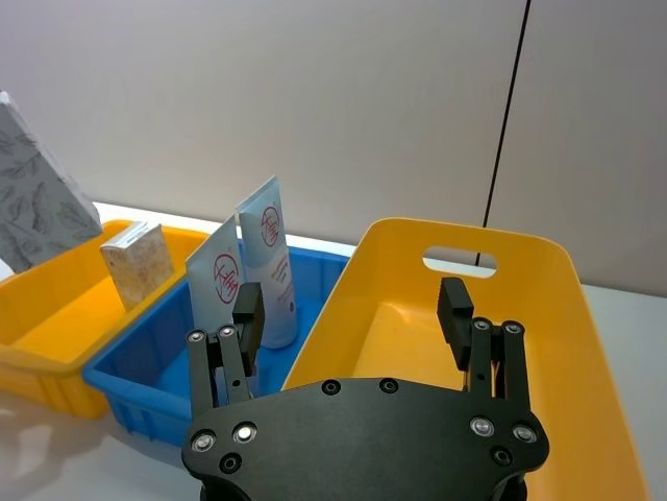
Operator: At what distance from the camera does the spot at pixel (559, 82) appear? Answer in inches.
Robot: Roughly 16.5 inches.
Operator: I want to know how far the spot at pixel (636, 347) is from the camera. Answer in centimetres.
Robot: Roughly 44.1 centimetres.
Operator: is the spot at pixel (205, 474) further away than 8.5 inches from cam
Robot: No.
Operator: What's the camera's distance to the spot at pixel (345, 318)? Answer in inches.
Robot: Roughly 14.9 inches.
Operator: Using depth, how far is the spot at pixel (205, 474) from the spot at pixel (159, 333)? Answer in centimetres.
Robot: Roughly 32.4 centimetres.
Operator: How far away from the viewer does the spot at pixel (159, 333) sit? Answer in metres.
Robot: Roughly 0.396 metres.
